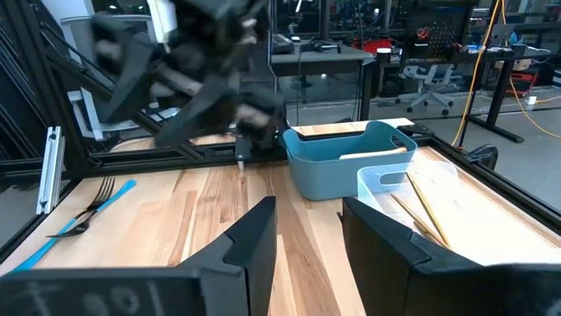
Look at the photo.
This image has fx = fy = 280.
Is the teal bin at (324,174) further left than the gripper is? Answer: No
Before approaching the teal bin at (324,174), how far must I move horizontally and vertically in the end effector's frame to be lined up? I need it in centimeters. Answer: right by 4.7 / down by 12.0
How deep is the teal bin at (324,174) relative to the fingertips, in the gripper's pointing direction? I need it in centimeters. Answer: 29.9
